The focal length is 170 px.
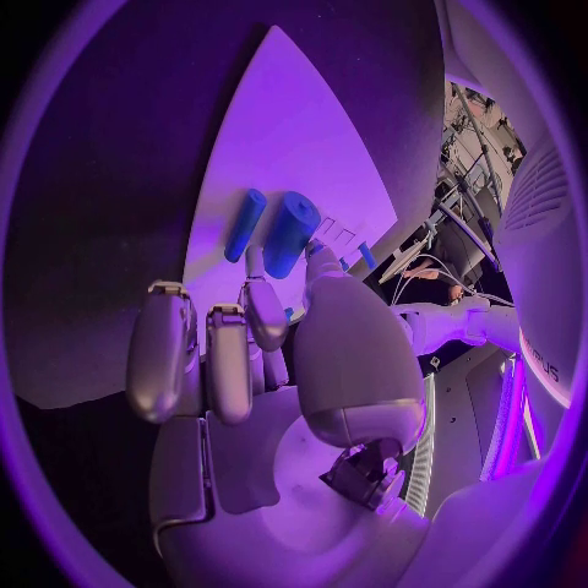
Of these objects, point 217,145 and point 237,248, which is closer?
point 217,145

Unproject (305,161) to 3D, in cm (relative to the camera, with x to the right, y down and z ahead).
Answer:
(1.2, -7.9, 10.8)

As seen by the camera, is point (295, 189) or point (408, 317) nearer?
point (295, 189)

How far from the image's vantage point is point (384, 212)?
0.835 ft

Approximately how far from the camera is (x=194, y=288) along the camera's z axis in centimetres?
14.8

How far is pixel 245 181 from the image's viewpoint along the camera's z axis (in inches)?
3.84

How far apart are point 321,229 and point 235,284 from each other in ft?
0.358

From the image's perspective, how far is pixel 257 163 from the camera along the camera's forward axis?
9.2 cm

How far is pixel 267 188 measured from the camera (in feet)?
0.362

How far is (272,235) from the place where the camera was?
13.2cm

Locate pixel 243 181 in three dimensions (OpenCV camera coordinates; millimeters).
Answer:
(-31, -59, 96)

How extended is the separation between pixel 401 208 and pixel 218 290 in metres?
0.370

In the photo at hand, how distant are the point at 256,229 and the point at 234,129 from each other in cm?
7.5

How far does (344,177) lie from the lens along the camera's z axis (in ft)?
0.461

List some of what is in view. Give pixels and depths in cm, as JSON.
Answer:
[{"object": "white task board", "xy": [283, 136], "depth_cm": 8.5}]

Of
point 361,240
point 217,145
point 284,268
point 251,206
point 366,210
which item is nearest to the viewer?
point 217,145

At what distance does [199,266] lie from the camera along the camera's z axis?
0.131m

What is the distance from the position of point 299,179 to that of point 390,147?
0.395ft
